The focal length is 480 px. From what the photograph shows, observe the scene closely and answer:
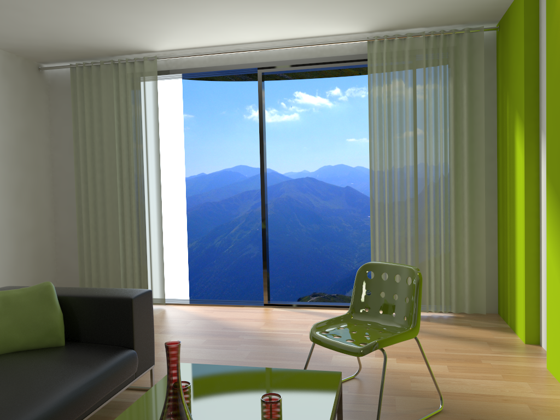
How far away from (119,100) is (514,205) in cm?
394

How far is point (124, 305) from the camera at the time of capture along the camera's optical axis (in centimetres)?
272

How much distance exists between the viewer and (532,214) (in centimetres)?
358

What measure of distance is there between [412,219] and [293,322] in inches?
56.9

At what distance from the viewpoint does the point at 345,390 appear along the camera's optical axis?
2.88 meters

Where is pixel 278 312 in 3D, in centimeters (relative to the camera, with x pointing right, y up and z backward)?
(-1, -100, -475)

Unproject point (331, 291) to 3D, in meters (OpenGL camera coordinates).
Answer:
(1.17, -1.86, -11.08)

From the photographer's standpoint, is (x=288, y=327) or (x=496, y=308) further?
(x=496, y=308)

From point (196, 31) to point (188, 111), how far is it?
654cm

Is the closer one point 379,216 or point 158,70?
point 379,216

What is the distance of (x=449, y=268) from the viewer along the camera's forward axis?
14.7ft

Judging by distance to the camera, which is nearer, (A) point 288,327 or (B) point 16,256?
(A) point 288,327

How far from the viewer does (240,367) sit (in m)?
2.35

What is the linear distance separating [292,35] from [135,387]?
10.8 feet

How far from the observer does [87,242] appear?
17.2 feet

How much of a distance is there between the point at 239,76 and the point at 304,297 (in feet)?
17.3

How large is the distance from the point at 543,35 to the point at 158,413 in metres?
3.45

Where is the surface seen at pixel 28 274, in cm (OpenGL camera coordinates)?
(-262, -67, -505)

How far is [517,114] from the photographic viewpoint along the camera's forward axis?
3753 mm

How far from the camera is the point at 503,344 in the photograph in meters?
3.63

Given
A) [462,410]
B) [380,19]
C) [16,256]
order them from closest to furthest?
[462,410] → [380,19] → [16,256]

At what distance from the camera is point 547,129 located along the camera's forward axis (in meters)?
3.07

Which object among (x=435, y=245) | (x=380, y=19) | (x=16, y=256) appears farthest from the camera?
(x=16, y=256)
